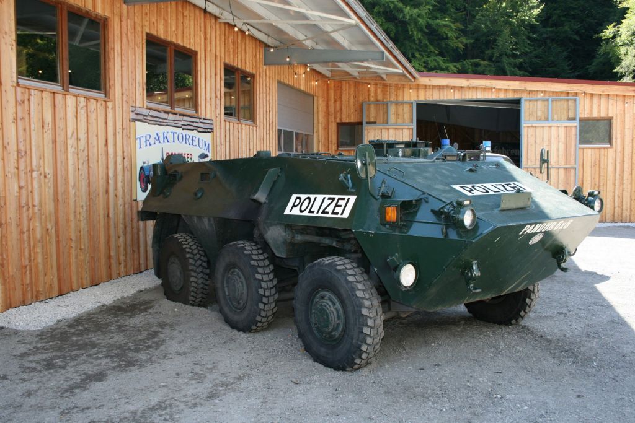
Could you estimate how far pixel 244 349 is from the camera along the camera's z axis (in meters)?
5.30

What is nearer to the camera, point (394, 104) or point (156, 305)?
point (156, 305)

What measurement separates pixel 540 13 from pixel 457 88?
619 inches

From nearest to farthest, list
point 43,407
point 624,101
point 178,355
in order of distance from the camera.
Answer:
point 43,407, point 178,355, point 624,101

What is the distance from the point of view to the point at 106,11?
25.3 feet

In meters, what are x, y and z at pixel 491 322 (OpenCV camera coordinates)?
(1.73, 1.11, 6.05)

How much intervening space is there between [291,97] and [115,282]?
25.5 feet

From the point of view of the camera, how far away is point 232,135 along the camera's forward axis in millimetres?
11172

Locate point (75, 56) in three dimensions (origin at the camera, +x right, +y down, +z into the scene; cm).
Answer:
(-291, -187, 733)

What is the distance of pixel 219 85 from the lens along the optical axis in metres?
10.6

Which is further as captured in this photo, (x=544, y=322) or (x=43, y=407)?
(x=544, y=322)

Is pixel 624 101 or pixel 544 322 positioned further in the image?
pixel 624 101

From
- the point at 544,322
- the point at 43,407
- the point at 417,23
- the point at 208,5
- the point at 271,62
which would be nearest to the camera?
the point at 43,407

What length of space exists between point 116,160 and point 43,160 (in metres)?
1.30

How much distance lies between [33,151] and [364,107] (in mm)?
11203

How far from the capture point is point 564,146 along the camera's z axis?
15.4 m

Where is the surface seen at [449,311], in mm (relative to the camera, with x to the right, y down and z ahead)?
(1424, 1079, 6582)

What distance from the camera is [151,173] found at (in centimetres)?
824

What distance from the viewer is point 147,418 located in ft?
12.6

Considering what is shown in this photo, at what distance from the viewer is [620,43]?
23.2 metres

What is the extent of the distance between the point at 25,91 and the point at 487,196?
193 inches

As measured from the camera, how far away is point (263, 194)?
18.4ft

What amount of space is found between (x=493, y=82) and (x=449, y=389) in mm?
12799
